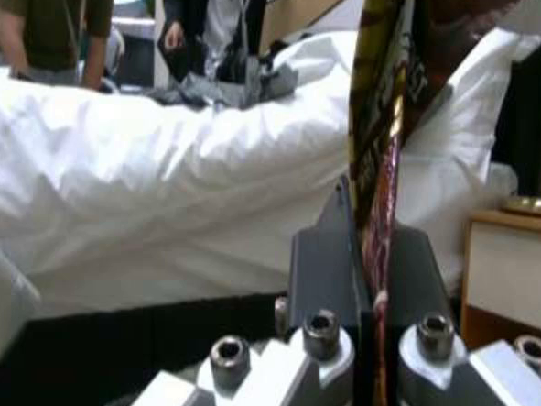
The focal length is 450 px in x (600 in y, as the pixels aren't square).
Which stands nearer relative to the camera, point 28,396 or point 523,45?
point 28,396

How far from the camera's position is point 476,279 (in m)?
0.941

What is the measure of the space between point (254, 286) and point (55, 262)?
0.300m

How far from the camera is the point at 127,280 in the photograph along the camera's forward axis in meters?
0.654

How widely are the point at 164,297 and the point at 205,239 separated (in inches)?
3.50

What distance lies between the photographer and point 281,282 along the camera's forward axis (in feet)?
2.576

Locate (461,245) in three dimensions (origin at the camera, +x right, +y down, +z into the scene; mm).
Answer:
(433, 72, 973)

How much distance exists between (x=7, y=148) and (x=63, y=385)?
257 millimetres

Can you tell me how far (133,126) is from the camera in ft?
2.137

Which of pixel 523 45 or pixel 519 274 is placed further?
pixel 523 45

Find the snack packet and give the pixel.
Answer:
[393, 82]

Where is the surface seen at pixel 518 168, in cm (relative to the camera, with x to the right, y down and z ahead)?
(64.8, -6.9, 110.9)

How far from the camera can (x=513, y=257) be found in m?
0.865

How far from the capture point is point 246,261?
741 millimetres

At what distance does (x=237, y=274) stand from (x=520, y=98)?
83.3cm

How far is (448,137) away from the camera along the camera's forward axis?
3.413ft

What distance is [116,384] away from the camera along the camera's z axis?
2.254 ft
